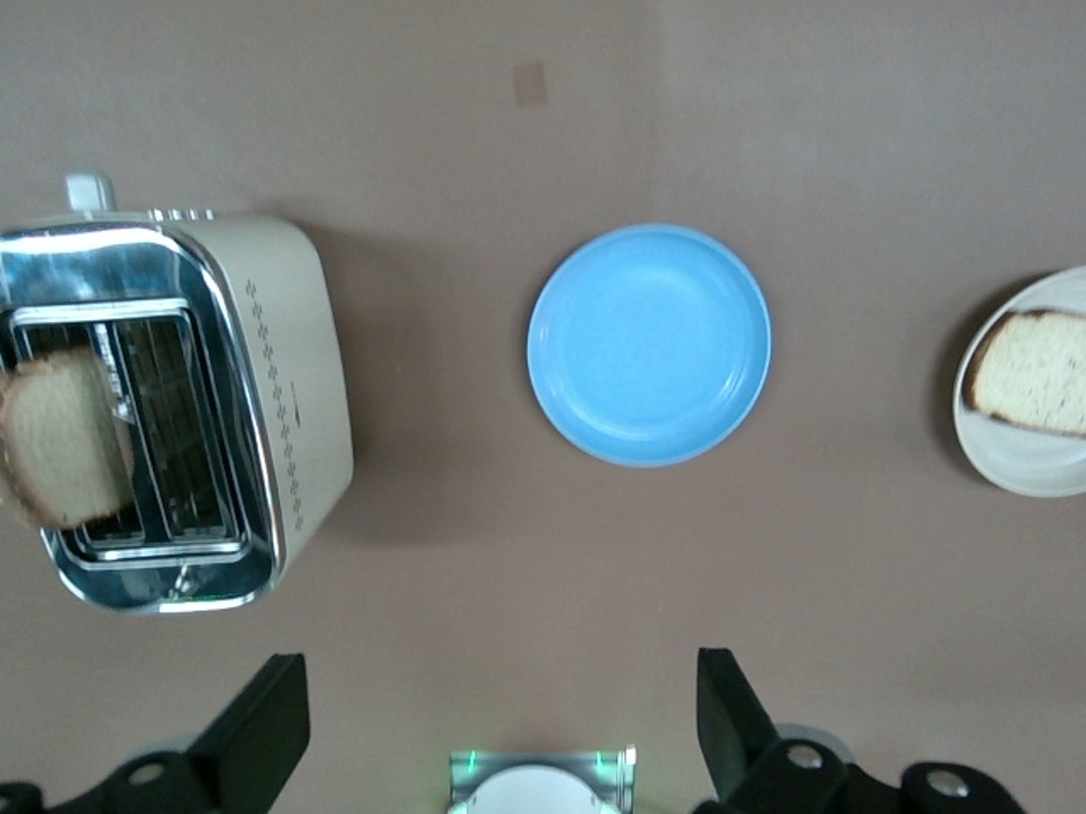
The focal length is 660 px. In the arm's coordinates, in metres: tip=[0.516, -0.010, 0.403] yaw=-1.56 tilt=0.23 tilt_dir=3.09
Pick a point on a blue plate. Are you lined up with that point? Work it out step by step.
Blue plate: at (650, 323)
Spot straight below the gripper: (542, 338)
Error right in the picture ~ 0.090 m
Error up in the picture ~ 0.009 m
Picture right, in the arm's axes = (cos(yaw), sin(yaw)) = (cos(-1.56), sin(-1.56)) = (0.011, -1.000)
Picture up, in the arm's axes = (-sin(yaw), cos(yaw)) = (1.000, 0.011)
Move = error right * picture right + error up * picture up = 0.090 * (0.011, -1.000) + 0.009 * (1.000, 0.011) = (0.010, -0.090) m
Target = tip + move = (0.516, -0.010) + (0.010, -0.090) = (0.526, -0.100) m
Distance to move = sqrt(0.010**2 + (-0.090)**2) = 0.091 m
Lined up (within 0.02 m)? 0.091 >= 0.02, so no
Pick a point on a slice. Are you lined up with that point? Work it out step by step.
Slice: at (65, 453)
Spot straight below the gripper: (542, 338)
Error right in the picture ~ -0.272 m
Error up in the picture ~ -0.025 m
Picture right, in the arm's axes = (cos(yaw), sin(yaw)) = (cos(-1.56), sin(-1.56)) = (0.011, -1.000)
Picture up, in the arm's axes = (-sin(yaw), cos(yaw)) = (1.000, 0.011)
Move = error right * picture right + error up * picture up = -0.272 * (0.011, -1.000) + (-0.025) * (1.000, 0.011) = (-0.028, 0.272) m
Target = tip + move = (0.516, -0.010) + (-0.028, 0.272) = (0.488, 0.262) m
Distance to move = sqrt((-0.028)**2 + 0.272**2) = 0.273 m
Lined up (within 0.02 m)? 0.273 >= 0.02, so no
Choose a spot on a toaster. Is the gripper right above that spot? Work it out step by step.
Toaster: at (201, 306)
Spot straight below the gripper: (542, 338)
Error right in the picture ~ -0.188 m
Error up in the picture ~ 0.056 m
Picture right, in the arm's axes = (cos(yaw), sin(yaw)) = (cos(-1.56), sin(-1.56)) = (0.011, -1.000)
Picture up, in the arm's axes = (-sin(yaw), cos(yaw)) = (1.000, 0.011)
Move = error right * picture right + error up * picture up = -0.188 * (0.011, -1.000) + 0.056 * (1.000, 0.011) = (0.054, 0.189) m
Target = tip + move = (0.516, -0.010) + (0.054, 0.189) = (0.570, 0.179) m
Distance to move = sqrt(0.054**2 + 0.189**2) = 0.197 m
Lined up (within 0.02 m)? 0.197 >= 0.02, so no
